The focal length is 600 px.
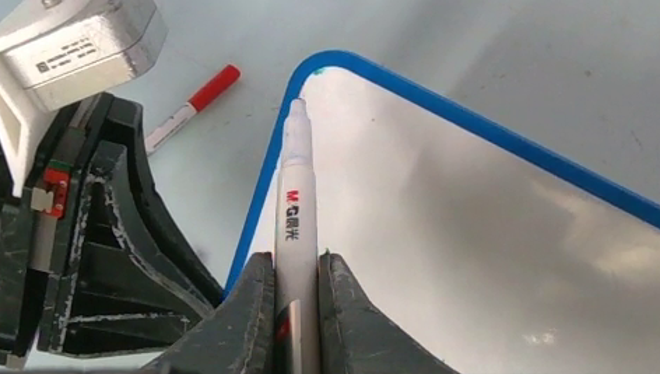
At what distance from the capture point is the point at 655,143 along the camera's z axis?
39.2cm

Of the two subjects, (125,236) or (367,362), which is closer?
(367,362)

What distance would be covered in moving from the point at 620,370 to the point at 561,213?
59mm

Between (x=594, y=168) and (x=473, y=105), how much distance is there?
8.7 centimetres

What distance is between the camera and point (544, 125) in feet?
1.33

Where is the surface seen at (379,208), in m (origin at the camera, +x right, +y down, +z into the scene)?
(0.019, 0.008, 0.232)

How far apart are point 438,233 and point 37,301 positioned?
158 millimetres

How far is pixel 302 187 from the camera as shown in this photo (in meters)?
0.15

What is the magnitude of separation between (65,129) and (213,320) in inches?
5.87

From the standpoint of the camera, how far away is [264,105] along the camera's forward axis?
0.43 meters

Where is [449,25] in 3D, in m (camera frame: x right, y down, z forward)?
(0.087, -0.118, 0.447)

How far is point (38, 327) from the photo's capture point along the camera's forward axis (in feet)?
0.79

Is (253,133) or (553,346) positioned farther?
(253,133)

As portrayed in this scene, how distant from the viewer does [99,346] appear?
0.26 m

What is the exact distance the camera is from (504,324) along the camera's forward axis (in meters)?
0.22

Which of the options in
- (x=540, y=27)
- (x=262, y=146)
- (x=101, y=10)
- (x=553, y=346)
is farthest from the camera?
(x=540, y=27)

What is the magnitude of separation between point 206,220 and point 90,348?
14.2cm

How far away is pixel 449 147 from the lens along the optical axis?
216mm

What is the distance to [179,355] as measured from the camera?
8.5 cm

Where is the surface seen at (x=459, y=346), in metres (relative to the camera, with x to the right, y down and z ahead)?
(0.050, 0.062, 0.233)

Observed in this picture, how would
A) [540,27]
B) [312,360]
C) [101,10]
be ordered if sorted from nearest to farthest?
1. [312,360]
2. [101,10]
3. [540,27]

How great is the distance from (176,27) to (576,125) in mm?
300

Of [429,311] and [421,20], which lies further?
[421,20]
